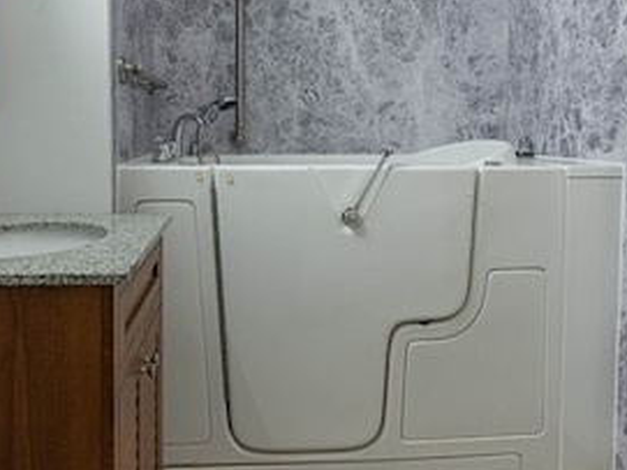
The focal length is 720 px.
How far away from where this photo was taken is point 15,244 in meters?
1.72

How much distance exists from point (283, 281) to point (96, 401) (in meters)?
0.94

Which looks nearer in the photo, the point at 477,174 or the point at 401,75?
the point at 477,174

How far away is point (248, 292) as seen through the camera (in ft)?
6.89

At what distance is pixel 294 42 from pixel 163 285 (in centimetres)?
138

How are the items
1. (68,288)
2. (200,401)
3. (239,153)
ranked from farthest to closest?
(239,153) → (200,401) → (68,288)

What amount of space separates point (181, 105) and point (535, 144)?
4.64ft

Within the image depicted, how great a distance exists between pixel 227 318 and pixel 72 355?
35.6 inches

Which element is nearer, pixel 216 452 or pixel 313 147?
pixel 216 452

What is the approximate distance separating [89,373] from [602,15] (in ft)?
6.15

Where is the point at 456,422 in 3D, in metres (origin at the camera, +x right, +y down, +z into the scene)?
(0.41, 0.54, 2.23)

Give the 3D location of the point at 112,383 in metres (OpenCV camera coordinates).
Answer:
(-0.34, 0.24, 1.23)

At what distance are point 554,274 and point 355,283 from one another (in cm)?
59

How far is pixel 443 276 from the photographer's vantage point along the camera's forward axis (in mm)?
2158

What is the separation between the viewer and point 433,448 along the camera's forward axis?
2229 millimetres

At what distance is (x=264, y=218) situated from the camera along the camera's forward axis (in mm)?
2072

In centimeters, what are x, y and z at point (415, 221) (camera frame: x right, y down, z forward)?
(29, -5, 213)

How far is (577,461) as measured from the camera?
2288mm

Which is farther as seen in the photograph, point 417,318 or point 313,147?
point 313,147

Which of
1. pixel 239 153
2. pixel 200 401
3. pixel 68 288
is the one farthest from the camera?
pixel 239 153

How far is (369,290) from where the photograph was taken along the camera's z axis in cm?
214

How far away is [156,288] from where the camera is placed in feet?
5.71

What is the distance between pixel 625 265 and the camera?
218 cm
